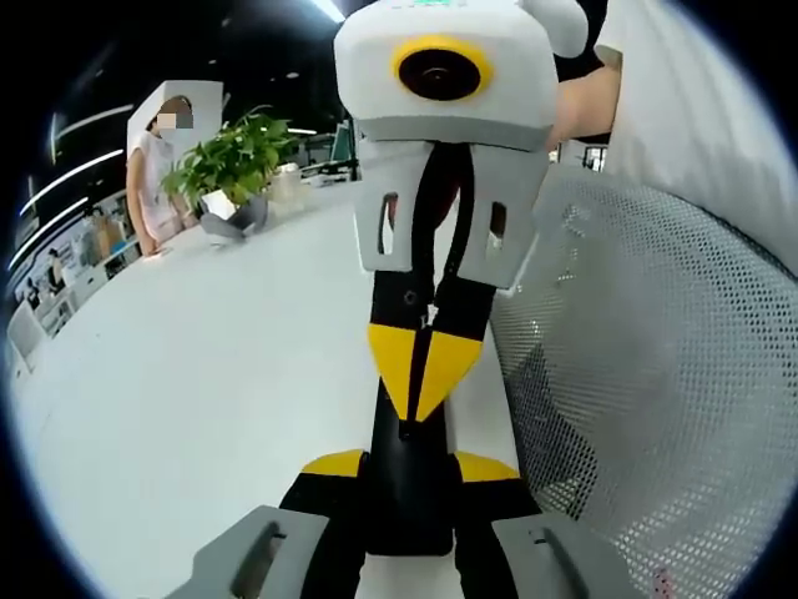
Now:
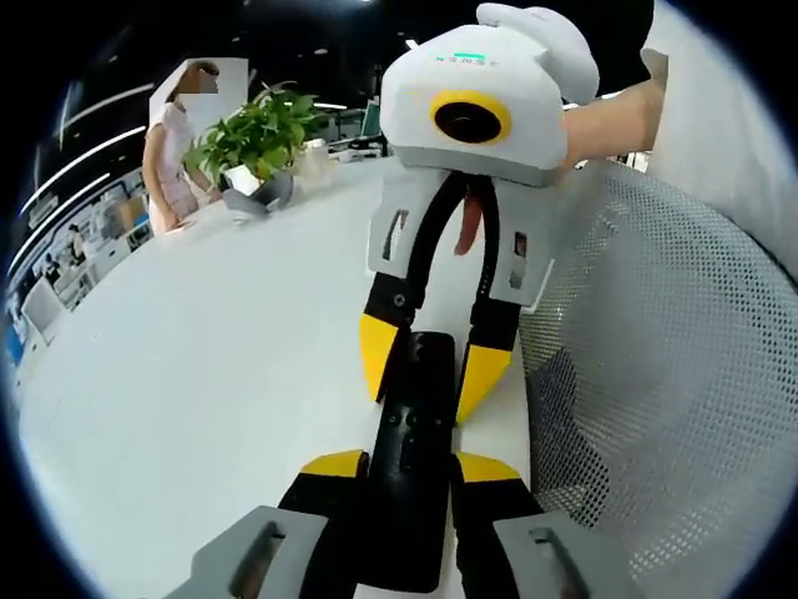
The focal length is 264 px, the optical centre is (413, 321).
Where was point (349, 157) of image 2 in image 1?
[320, 182]
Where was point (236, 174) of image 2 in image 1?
[213, 199]
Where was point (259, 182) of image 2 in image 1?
[235, 207]
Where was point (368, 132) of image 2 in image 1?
[338, 157]
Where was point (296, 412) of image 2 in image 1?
[283, 414]
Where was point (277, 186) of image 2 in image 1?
[252, 211]
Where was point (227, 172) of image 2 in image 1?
[204, 197]
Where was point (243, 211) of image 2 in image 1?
[221, 235]
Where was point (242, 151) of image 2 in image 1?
[219, 176]
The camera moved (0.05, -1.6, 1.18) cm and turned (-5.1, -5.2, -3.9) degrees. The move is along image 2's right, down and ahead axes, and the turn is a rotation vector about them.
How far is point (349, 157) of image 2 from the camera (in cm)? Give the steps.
Match in image 1: (320, 182)
Lens distortion: too large to triangulate
Depth ≈ 115.5 cm
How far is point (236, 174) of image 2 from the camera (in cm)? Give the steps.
Match in image 1: (213, 199)
Lens distortion: too large to triangulate
Depth ≈ 46.2 cm
